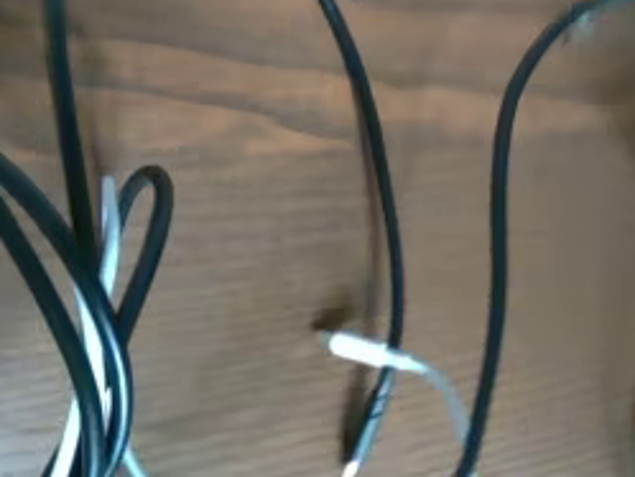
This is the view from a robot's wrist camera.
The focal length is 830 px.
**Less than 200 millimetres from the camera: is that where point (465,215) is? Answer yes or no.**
no

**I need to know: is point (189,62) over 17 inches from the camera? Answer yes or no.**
no

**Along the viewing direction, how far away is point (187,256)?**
25.2 centimetres or so.

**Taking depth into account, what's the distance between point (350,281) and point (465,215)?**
The distance is about 5.5 centimetres.

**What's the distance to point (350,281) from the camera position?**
It's 28.7 centimetres away.

